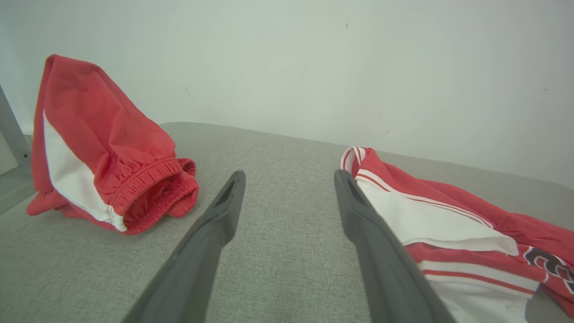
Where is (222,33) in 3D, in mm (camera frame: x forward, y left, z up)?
(561, 170, 360)

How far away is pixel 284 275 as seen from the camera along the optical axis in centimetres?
20.5

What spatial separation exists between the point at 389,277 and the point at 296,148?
37.3cm

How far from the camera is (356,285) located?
8.01 inches

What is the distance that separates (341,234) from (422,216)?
0.283ft

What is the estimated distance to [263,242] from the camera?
229 mm

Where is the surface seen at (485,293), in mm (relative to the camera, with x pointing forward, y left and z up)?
(178, -171, -105)

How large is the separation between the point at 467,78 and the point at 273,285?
695 mm

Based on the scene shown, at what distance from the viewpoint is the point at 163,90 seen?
0.64 m

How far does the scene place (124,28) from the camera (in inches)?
22.53

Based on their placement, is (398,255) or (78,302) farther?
(78,302)

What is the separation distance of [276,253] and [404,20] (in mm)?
608

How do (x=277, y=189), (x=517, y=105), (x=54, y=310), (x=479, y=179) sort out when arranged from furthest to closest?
(x=517, y=105)
(x=479, y=179)
(x=277, y=189)
(x=54, y=310)

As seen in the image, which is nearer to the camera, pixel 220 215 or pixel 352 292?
pixel 220 215

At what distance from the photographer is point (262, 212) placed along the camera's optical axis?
0.860 ft

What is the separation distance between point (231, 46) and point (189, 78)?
0.16 m

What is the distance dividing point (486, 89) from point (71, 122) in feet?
2.74

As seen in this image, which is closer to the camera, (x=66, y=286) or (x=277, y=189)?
(x=66, y=286)

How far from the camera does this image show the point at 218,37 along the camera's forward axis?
1.856ft

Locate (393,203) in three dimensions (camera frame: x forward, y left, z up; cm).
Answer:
(24.5, -12.0, -3.6)

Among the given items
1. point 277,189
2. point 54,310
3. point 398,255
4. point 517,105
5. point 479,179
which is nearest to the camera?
point 398,255

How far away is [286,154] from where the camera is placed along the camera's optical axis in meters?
0.40

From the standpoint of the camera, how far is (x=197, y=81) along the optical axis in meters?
0.62
